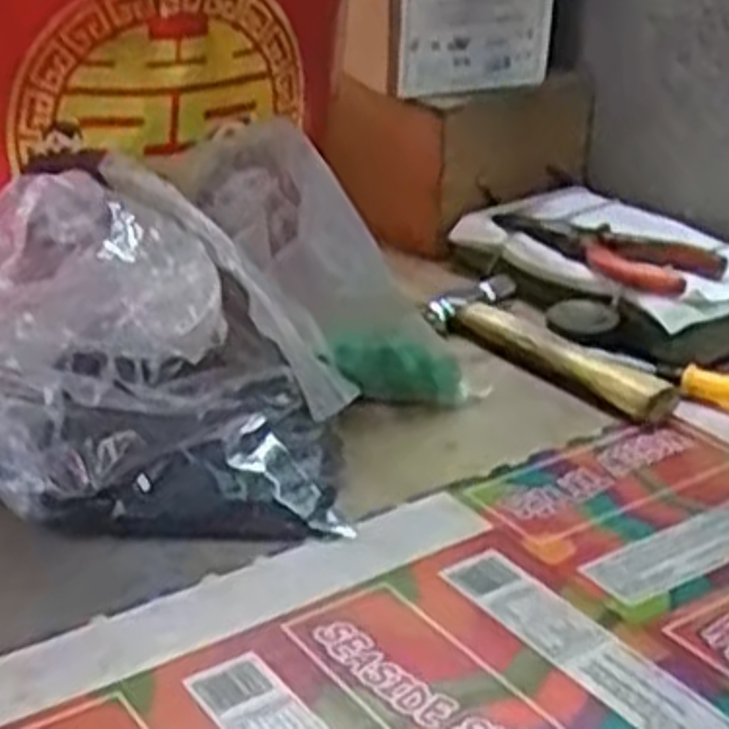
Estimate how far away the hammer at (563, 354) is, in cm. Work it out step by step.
Edges: (437, 296), (676, 407)
Physical span parallel to the image plane ≈ 13.6 cm
Span in pixels = √((676 − 437)² + (407 − 296)²) = 264 px
Focal length ≈ 1270 px
Distance from the camera = focal length × physical span / span in pixels = 1270 × 13.6 / 264 = 65.4 cm
